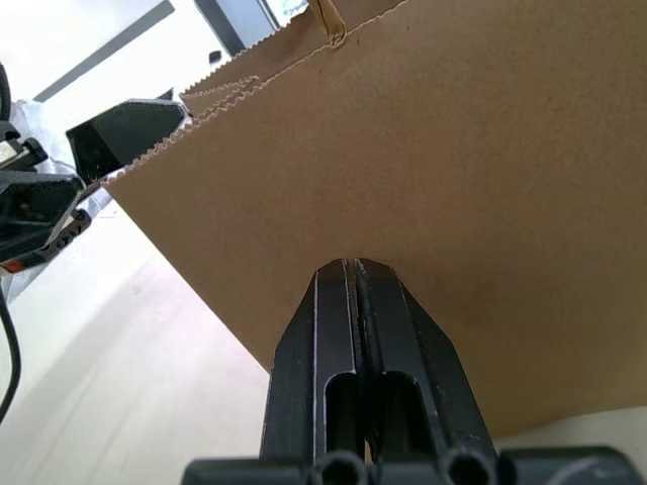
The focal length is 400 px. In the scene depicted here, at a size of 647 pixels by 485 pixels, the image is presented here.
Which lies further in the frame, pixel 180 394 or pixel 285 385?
pixel 180 394

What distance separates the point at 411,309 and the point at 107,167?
18.1cm

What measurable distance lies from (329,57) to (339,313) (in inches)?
2.05

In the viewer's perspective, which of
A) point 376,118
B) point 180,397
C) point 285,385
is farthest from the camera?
point 180,397

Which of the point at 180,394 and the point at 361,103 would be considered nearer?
the point at 361,103

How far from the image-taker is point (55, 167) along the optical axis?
0.17 metres

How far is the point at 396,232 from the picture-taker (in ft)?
0.32

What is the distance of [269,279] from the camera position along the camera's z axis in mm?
108

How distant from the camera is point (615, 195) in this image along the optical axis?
0.09 metres

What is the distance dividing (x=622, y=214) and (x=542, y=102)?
0.03 m

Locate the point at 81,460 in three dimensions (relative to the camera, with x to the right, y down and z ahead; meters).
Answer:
(-0.158, 0.145, 0.264)

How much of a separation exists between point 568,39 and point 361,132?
42 mm

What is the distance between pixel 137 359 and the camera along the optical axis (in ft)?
1.02

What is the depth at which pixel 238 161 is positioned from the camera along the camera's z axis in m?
0.09

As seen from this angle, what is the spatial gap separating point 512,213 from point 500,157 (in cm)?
1.4

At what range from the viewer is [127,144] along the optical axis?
0.19 metres

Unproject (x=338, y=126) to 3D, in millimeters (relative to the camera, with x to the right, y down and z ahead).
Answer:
(4, -25, 87)

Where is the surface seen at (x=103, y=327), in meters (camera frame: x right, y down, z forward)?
(-0.203, 0.081, 0.377)

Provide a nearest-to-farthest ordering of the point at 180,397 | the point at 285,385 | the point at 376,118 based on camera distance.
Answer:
1. the point at 285,385
2. the point at 376,118
3. the point at 180,397

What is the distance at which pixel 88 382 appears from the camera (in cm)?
32.6

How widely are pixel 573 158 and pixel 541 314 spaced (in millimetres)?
41

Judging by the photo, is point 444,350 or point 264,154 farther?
point 264,154

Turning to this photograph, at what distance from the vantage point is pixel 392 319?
7.1 centimetres
